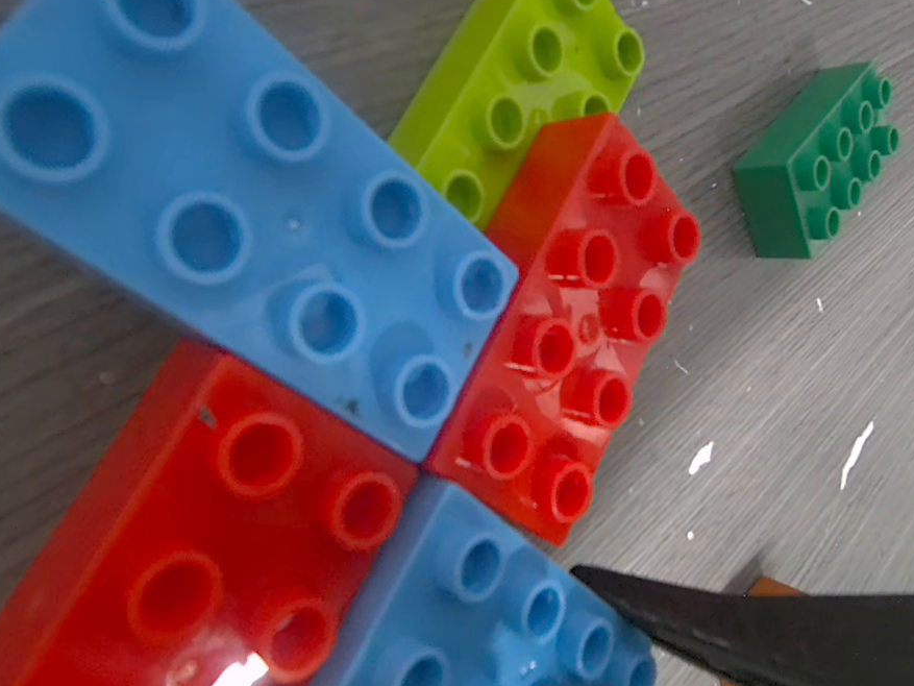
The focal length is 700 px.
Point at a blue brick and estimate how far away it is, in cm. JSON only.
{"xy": [137, 124], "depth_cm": 7.1}
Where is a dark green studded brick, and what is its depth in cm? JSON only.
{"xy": [810, 168], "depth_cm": 20.5}
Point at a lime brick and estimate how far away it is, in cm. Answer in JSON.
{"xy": [546, 55], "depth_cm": 12.2}
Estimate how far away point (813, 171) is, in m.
0.205
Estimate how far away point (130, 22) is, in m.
0.070
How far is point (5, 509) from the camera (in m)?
0.098
